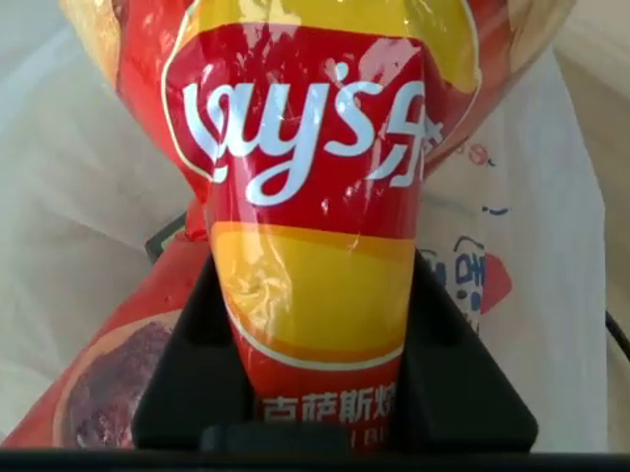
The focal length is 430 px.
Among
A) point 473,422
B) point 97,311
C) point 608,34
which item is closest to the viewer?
point 473,422

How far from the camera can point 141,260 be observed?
8.45 inches

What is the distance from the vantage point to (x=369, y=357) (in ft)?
0.233

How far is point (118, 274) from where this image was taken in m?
0.208

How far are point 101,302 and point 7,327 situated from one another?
0.043m

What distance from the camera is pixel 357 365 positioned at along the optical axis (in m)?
0.071

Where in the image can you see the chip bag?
(311, 197)

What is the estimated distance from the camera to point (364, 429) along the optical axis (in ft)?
0.250

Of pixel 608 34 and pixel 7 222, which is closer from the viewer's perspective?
pixel 7 222

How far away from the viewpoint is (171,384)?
0.068 metres

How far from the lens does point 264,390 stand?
0.071 meters

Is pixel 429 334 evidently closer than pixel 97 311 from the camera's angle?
Yes

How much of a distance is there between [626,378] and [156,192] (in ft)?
0.933

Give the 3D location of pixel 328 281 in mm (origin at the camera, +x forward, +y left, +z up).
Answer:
(66, -2, -7)

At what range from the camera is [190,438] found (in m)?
0.062

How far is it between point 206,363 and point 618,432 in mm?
259

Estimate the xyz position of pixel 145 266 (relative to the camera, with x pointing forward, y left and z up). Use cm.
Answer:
(21.3, 8.8, -1.6)

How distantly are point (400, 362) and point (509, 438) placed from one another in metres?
0.020
